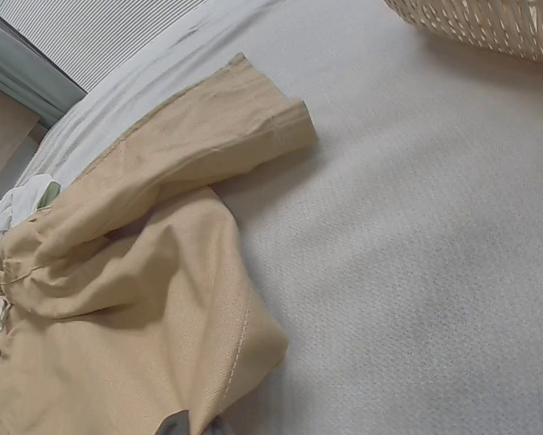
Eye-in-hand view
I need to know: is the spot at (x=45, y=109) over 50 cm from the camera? yes
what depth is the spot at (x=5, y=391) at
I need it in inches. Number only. 7.1
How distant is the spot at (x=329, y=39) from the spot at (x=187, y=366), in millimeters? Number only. 283
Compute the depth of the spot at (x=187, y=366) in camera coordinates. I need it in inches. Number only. 4.3
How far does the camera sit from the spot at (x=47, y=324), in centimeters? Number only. 18.5
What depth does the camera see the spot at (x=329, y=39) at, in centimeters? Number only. 25.3
